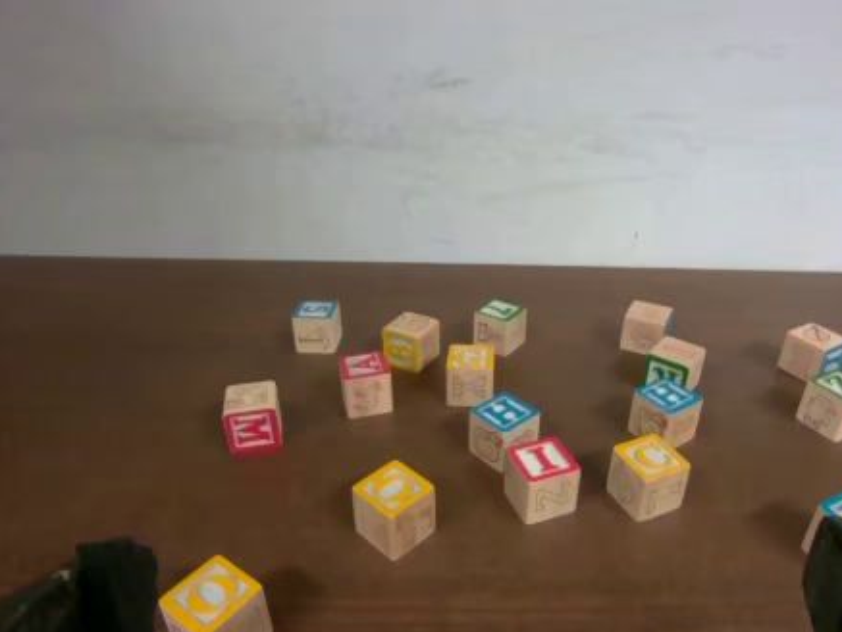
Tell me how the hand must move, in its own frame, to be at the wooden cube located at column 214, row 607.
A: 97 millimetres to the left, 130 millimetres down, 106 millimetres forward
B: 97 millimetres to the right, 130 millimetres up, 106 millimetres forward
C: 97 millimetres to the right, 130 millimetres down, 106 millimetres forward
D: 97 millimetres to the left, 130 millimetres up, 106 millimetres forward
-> A
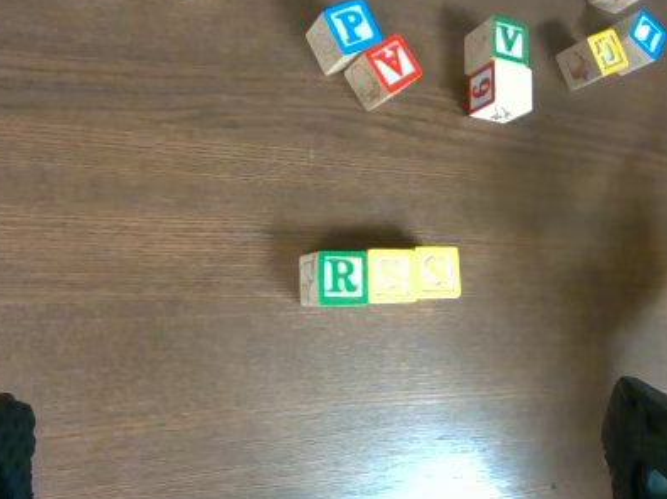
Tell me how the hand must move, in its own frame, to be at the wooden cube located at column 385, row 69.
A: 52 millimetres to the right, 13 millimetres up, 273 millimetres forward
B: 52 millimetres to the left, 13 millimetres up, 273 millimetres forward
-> A
